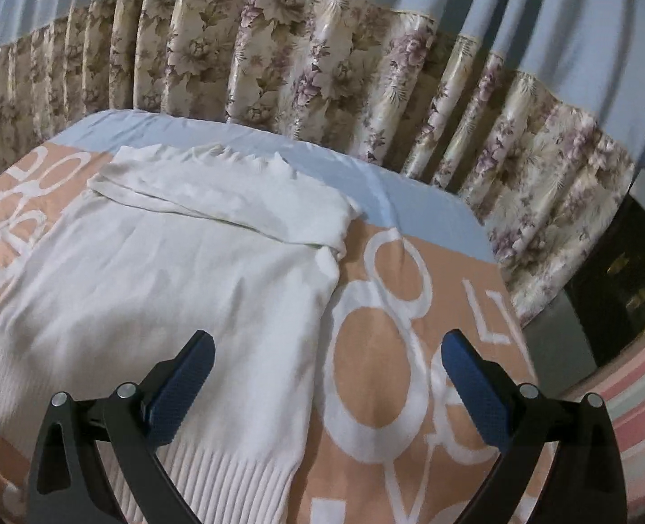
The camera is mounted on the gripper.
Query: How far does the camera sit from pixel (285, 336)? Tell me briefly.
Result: Roughly 23.6 centimeters.
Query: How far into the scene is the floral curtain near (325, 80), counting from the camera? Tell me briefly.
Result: Somewhere near 59.4 centimeters.
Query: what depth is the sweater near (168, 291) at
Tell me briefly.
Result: The depth is 23.6 centimeters.
